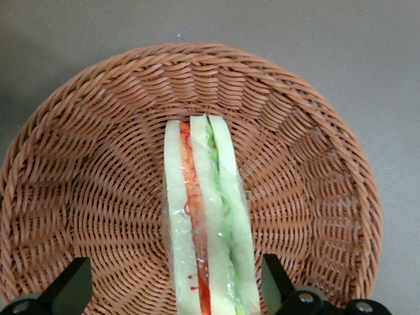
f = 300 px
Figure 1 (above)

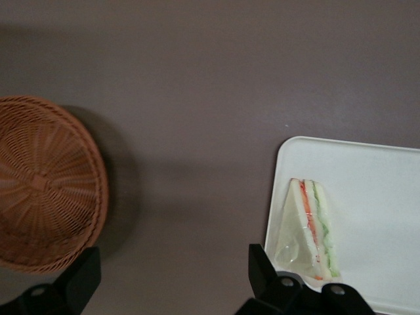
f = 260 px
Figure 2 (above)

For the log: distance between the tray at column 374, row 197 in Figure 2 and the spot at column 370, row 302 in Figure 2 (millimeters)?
About 173 mm
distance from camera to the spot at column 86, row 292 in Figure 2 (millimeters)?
About 125 mm
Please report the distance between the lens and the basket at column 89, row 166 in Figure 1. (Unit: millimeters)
About 252 mm
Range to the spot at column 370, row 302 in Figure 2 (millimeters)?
About 412 mm
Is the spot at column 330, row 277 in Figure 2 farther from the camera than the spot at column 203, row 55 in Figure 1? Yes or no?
Yes
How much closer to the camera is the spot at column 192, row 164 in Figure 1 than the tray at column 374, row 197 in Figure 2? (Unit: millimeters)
193 mm
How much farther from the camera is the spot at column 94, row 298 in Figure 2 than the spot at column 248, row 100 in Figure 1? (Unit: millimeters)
243 mm
